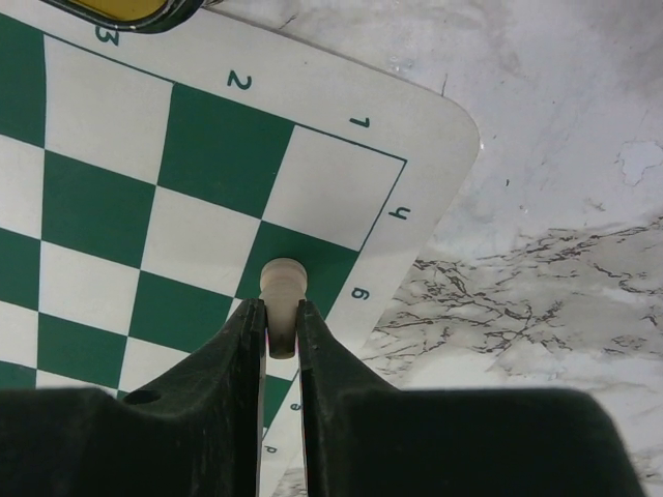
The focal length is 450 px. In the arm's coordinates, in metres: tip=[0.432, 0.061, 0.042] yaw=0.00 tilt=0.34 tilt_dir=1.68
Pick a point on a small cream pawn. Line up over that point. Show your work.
Small cream pawn: at (284, 274)
Going straight down, the gripper lands at: (283, 290)
Offset right in the image: about 0.000 m
Offset up in the image: about 0.004 m
Image right, in the arm's axes = (cos(yaw), sin(yaw)) = (cos(0.00), sin(0.00)) = (1.000, 0.000)
Image up, in the arm's axes = (-sin(yaw), cos(yaw)) = (0.000, 1.000)
Move = offset right * image right + offset up * image up = 0.000 * (1.000, 0.000) + 0.004 * (0.000, 1.000) = (0.000, 0.004) m
New position = tip + move = (0.432, 0.061) + (0.000, 0.004) = (0.432, 0.065) m
Length of the move = sqrt(0.000^2 + 0.004^2) = 0.004 m
Lined up already (within 0.02 m)? 0.004 < 0.02, so yes
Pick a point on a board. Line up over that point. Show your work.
Board: at (98, 166)
Going straight down, the gripper lands at: (283, 290)
Offset right in the image: about -0.061 m
Offset up in the image: about 0.042 m
Image right, in the arm's axes = (cos(yaw), sin(yaw)) = (cos(0.00), sin(0.00)) = (1.000, 0.000)
Image up, in the arm's axes = (-sin(yaw), cos(yaw)) = (0.000, 1.000)
Move = offset right * image right + offset up * image up = -0.061 * (1.000, 0.000) + 0.042 * (0.000, 1.000) = (-0.061, 0.042) m
New position = tip + move = (0.432, 0.061) + (-0.061, 0.042) = (0.371, 0.103) m
Length of the move = sqrt((-0.061)^2 + 0.042^2) = 0.074 m
Lined up already (within 0.02 m)? 0.074 >= 0.02, so no
